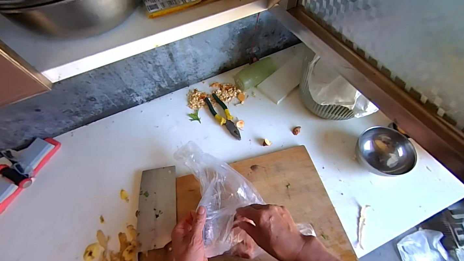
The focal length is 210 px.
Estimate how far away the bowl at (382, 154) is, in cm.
57.9
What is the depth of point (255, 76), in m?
0.713
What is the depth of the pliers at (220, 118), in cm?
69.2
